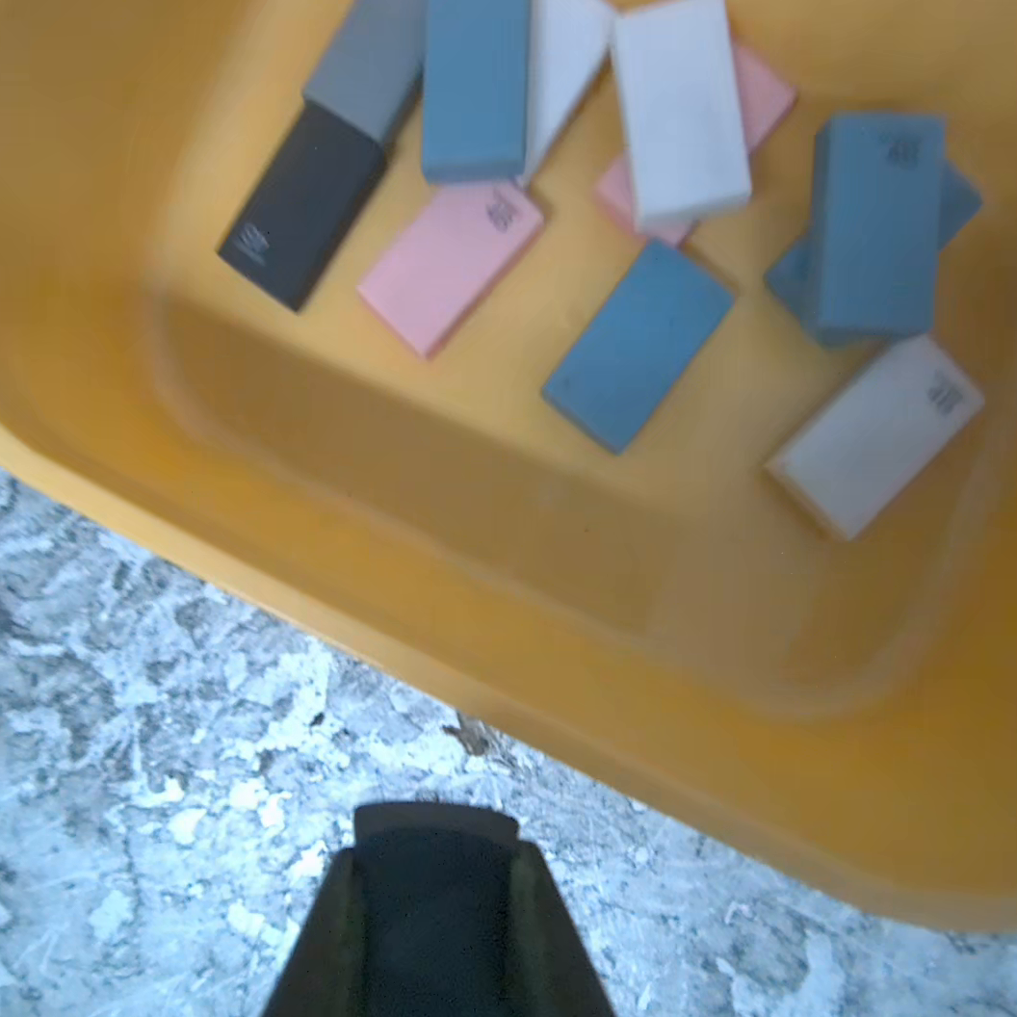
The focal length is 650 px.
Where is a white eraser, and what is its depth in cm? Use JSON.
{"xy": [862, 449], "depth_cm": 15.6}
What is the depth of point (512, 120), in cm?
15.5
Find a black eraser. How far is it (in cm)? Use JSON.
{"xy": [323, 171], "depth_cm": 16.8}
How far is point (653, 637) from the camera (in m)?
0.167
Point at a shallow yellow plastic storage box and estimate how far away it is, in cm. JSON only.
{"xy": [977, 710], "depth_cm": 13.8}
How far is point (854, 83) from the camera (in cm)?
15.6
